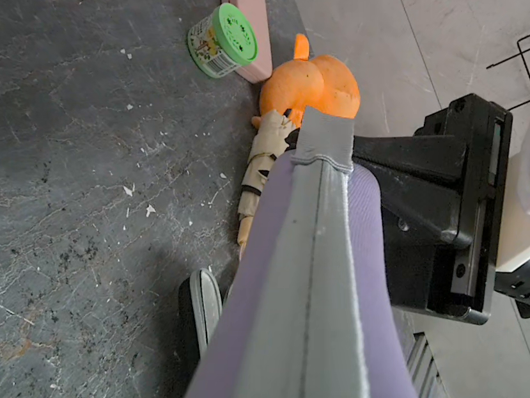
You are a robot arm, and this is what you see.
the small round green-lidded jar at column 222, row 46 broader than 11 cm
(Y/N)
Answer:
N.
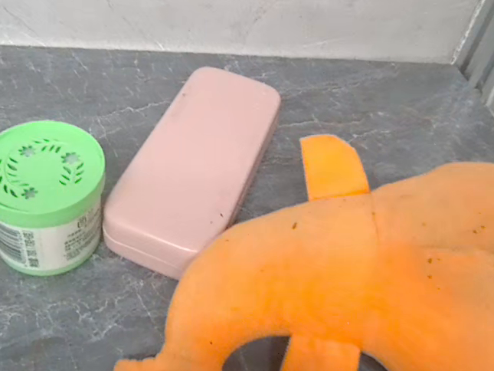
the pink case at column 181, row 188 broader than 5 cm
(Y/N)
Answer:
Y.
